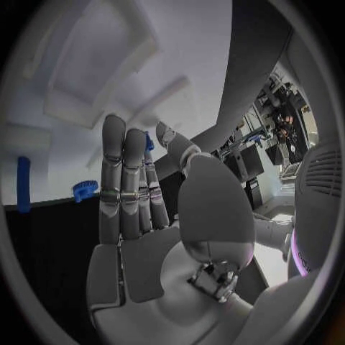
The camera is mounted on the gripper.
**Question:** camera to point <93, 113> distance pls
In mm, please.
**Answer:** About 65 mm from the camera.

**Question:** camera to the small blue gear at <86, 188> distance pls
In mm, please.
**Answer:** About 163 mm from the camera.

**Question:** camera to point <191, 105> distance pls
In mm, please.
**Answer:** About 116 mm from the camera.

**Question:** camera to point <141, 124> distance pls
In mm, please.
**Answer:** About 107 mm from the camera.

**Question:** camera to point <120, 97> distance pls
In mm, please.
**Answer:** About 67 mm from the camera.

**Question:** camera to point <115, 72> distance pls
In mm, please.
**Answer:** About 47 mm from the camera.

